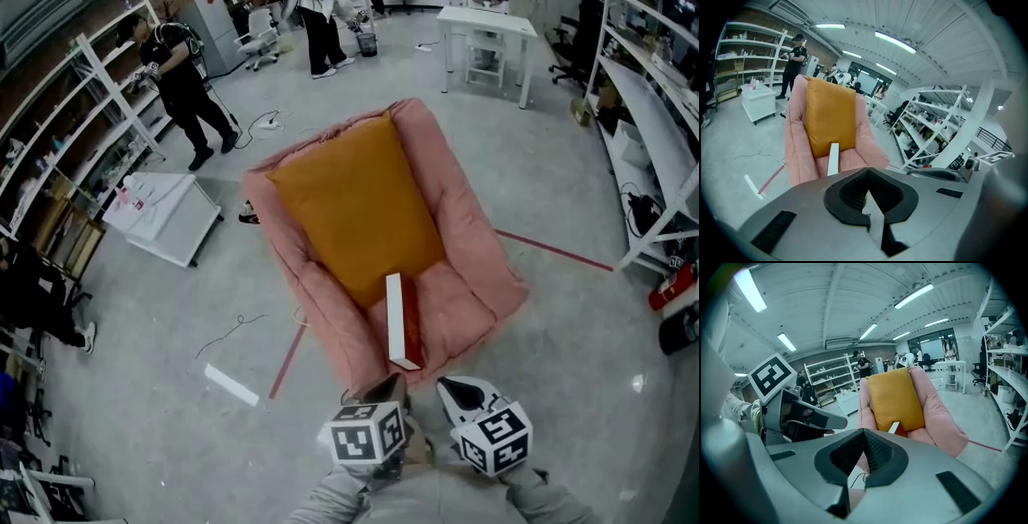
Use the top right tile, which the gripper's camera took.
For the book at (833, 158) and the point at (904, 81), which is farther from the camera? -> The point at (904, 81).
Need depth of the point at (908, 155) from the camera. [centimetres] -> Approximately 144.7 cm.
Camera distance of the point at (823, 93) in centimetres? -> Approximately 39.1 cm.
